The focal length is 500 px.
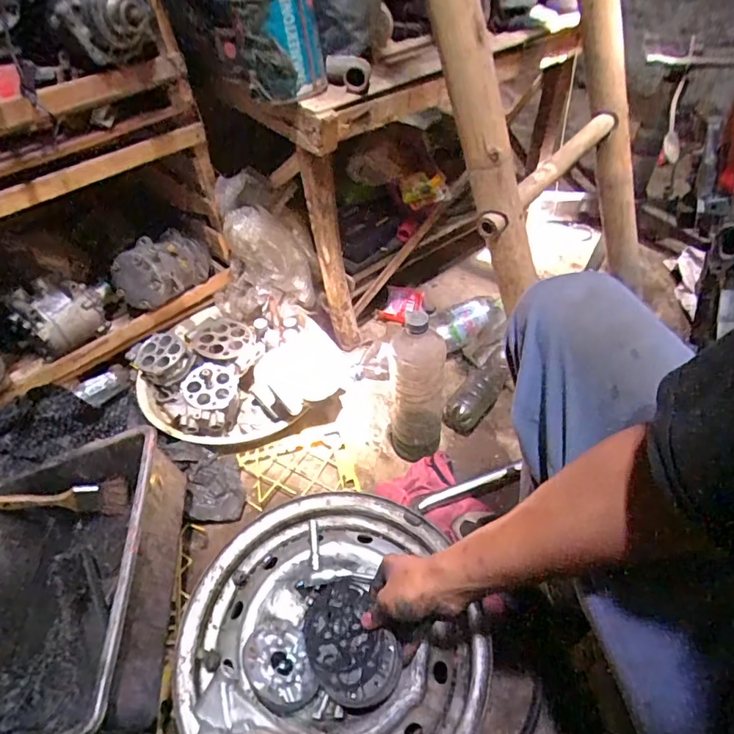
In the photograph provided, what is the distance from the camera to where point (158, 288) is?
941 mm

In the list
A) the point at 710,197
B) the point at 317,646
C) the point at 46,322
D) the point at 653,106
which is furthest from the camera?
the point at 653,106

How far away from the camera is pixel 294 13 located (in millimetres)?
581

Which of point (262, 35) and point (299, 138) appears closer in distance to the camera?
point (262, 35)

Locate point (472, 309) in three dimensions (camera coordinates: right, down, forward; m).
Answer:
(0.211, -0.115, 1.009)

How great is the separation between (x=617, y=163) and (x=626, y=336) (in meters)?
0.68

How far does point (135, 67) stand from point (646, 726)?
0.94 meters

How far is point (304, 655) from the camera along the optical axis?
56.1 centimetres

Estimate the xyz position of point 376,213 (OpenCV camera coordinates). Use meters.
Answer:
(0.018, -0.309, 1.012)

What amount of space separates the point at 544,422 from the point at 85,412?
0.81 metres

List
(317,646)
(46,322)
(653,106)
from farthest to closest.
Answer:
1. (653,106)
2. (46,322)
3. (317,646)

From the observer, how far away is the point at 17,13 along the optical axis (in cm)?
62.1

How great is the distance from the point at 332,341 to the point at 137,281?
15.38 inches

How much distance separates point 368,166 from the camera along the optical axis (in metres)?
1.04

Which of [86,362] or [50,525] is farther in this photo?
[86,362]

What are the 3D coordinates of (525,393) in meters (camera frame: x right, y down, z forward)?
(0.150, 0.025, 0.476)

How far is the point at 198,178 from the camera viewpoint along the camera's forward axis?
35.95 inches

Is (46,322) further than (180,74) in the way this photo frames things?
Yes

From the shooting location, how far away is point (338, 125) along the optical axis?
2.184 feet

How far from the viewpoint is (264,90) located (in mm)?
666

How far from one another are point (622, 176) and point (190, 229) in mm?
856

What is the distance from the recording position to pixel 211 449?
88.2cm

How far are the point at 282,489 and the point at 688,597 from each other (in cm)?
61.6
